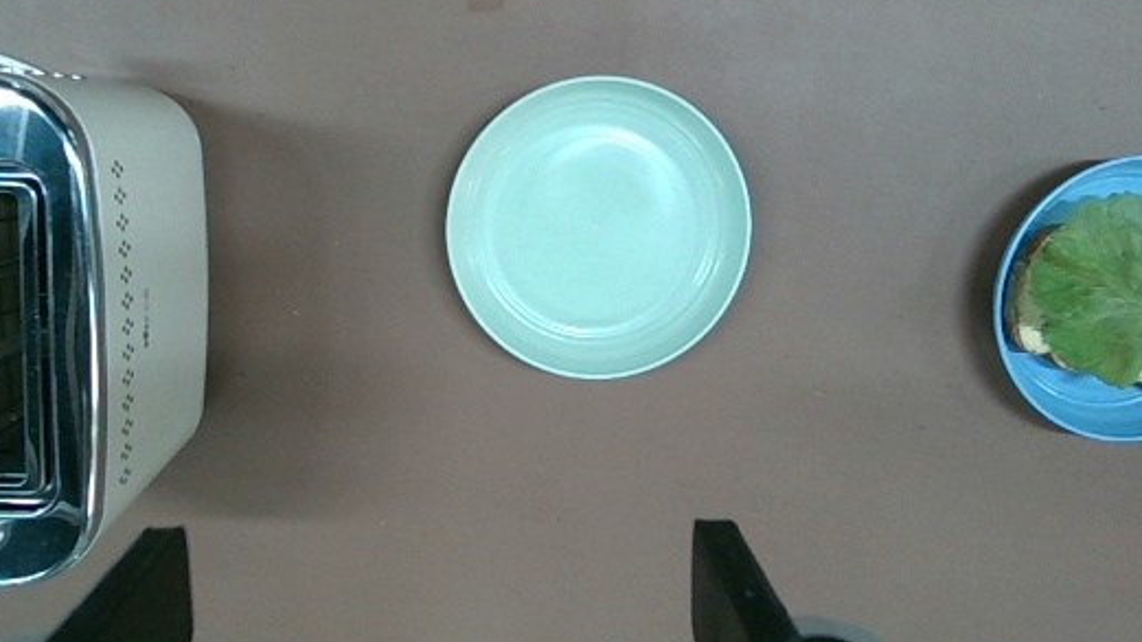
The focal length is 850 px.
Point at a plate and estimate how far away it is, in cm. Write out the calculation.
Position in the image: (597, 224)
Edges: (446, 227), (750, 227)
Size in pixels = 750 - 446 = 304 px
True size ≈ 20.0 cm
Distance from the camera = focal length · true size / size in pixels = 850 · 20.0 / 304 = 55.9 cm
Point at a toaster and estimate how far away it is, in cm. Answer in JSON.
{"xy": [47, 189], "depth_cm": 38.2}
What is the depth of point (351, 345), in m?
0.580
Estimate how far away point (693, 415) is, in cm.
59.3
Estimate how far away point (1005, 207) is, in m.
0.586
